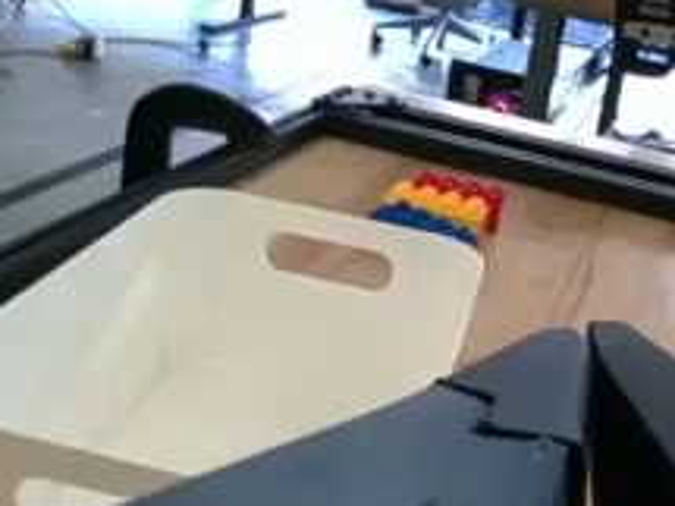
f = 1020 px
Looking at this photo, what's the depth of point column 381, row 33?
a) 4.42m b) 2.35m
a)
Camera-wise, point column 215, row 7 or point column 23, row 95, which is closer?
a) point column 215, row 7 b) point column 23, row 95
b)
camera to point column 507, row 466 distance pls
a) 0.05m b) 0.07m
b)
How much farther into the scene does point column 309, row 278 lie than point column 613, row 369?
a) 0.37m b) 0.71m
a)
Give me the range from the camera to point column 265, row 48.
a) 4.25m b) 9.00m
a)
